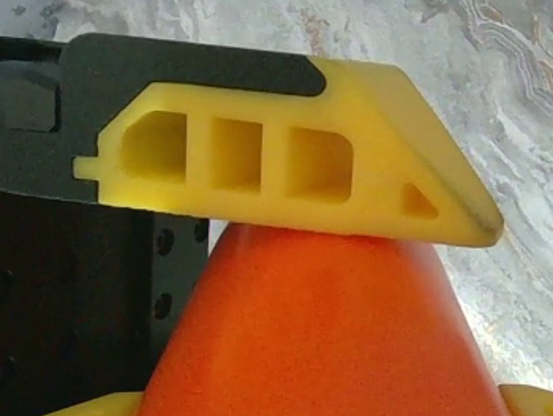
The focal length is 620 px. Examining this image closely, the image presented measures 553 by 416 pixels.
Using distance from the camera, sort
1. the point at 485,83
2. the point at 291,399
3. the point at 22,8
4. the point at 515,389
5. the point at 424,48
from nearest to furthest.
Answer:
1. the point at 291,399
2. the point at 515,389
3. the point at 485,83
4. the point at 424,48
5. the point at 22,8

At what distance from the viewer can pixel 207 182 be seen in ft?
0.31

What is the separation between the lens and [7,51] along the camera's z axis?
4.46 inches

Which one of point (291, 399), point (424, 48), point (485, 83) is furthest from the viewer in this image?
point (424, 48)

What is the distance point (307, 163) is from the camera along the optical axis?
0.09 meters

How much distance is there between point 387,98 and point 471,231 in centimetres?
2.3

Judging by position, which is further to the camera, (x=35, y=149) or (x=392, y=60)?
(x=392, y=60)

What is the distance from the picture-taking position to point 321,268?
3.39 inches

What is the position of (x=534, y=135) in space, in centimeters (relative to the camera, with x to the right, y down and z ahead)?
(13.3, -3.7, 30.9)

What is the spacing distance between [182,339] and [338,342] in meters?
0.02

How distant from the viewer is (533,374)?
1.034 ft

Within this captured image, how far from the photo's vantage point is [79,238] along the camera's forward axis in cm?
12.3

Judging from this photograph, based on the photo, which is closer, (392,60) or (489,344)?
(489,344)

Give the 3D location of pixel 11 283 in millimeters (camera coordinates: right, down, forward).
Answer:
(-47, 13, 112)

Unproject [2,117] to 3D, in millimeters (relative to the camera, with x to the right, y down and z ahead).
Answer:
(-43, -14, 98)

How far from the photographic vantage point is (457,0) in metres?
0.34

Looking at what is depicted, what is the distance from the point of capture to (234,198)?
0.310ft

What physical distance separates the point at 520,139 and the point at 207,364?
283mm

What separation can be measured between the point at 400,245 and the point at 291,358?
3.6cm

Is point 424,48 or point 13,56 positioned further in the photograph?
point 424,48

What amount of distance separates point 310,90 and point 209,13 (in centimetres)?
41.9

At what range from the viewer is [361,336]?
0.237ft

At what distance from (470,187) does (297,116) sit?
0.03 m
